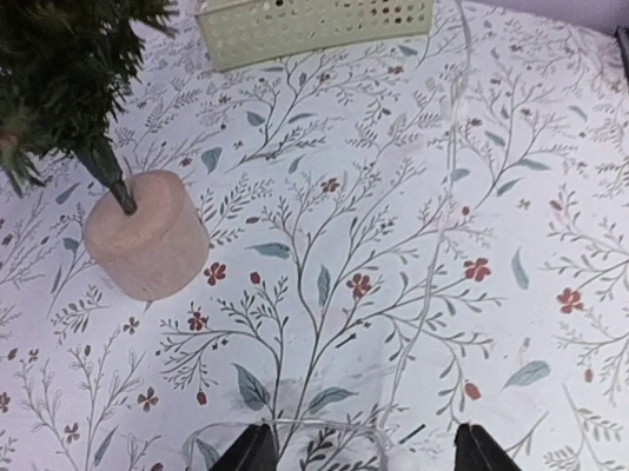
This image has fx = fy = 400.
Which edge should a side-to-side scan start from, right or left, if the tree is meant to come ahead of the white ball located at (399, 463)? left
If you push the tree toward the centre of the photo, on which side of it are you, right or left? left
Which of the white ball or the tree leaves more empty space between itself and the top of the image? the white ball
